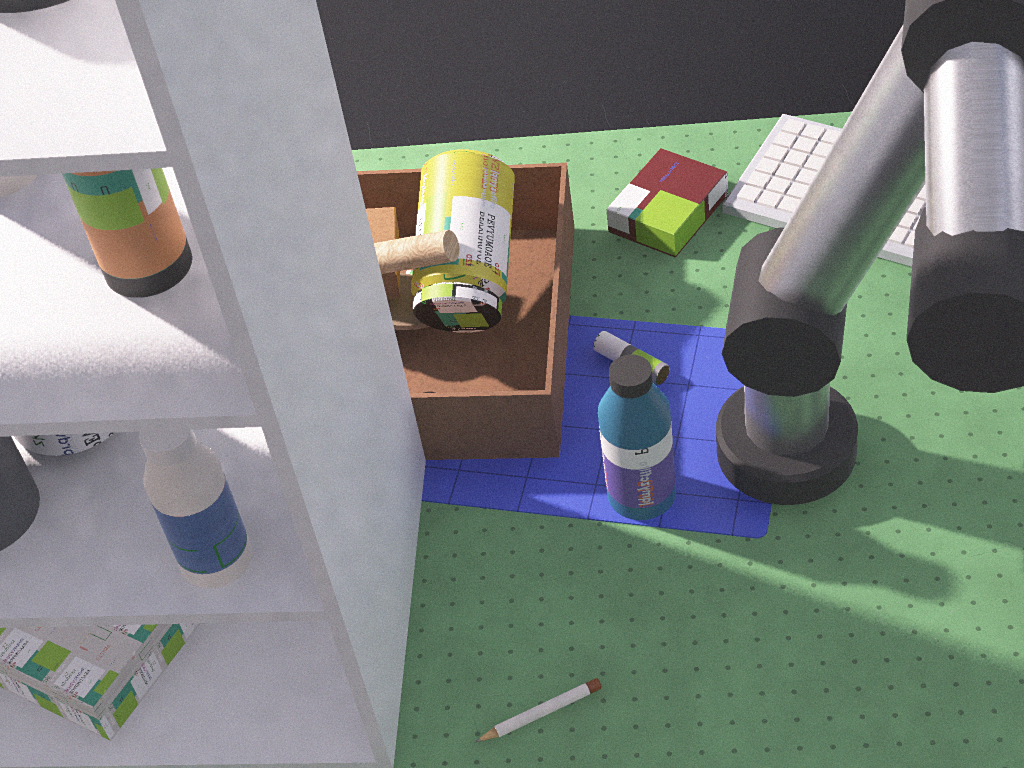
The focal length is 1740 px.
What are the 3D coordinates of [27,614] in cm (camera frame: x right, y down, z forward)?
(-29.9, 14.2, 107.3)

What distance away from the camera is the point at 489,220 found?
1376 mm

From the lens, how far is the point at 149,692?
1243mm

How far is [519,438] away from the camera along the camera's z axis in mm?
1343

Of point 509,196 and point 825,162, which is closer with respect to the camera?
point 825,162

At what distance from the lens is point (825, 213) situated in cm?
111.1

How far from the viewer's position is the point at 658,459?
1261 millimetres

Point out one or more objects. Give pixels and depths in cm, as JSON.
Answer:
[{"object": "battery", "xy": [621, 347], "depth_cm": 140.2}, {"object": "box", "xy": [667, 202], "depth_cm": 149.6}]

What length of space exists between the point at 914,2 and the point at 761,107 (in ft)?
6.044

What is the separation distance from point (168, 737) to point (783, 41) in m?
1.995

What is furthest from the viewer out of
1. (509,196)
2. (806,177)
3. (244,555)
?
(806,177)

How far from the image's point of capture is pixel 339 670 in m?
1.237

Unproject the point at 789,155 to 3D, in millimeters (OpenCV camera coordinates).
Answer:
(245, -201, 1535)

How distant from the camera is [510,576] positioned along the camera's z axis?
1.289 metres

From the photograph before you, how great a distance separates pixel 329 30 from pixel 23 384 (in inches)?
86.84

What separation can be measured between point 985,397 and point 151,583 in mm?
660

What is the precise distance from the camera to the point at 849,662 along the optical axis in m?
1.208
